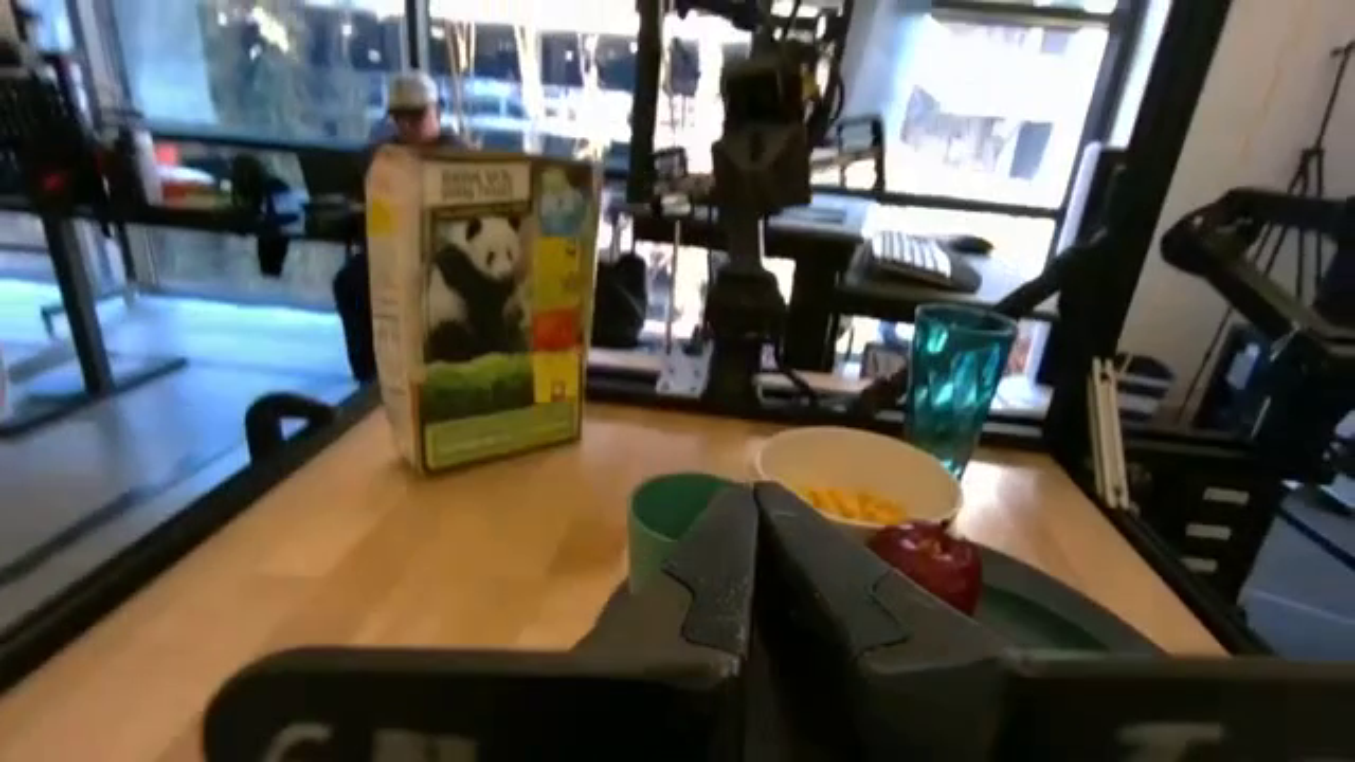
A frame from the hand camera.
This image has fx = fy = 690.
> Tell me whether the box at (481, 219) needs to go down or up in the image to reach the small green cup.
down
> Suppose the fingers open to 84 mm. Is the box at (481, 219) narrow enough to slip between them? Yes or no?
no
